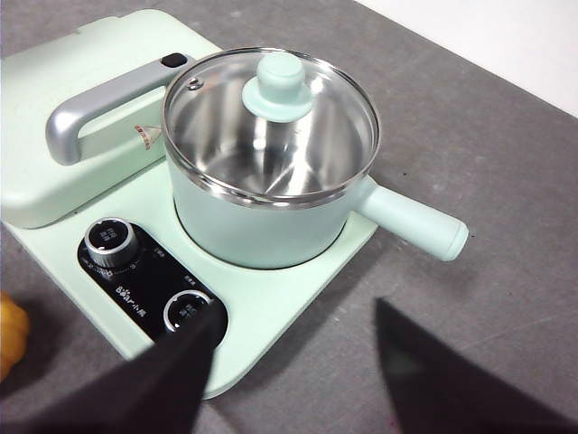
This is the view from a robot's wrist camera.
If I crop the image to keep only what lies right of the gripper, will the pumpkin still be in the crop?
Answer: no
The pumpkin would linger in the frame longest under a pan in which direction, left or right?
Answer: left
